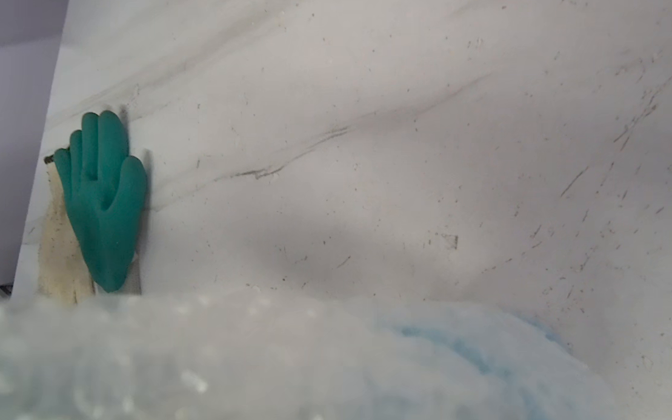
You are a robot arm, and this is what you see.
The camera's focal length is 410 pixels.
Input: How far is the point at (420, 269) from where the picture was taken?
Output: 279 millimeters
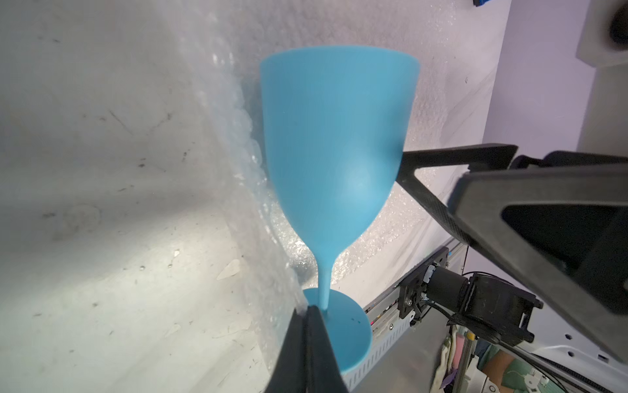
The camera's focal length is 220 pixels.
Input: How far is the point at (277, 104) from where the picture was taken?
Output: 93 millimeters
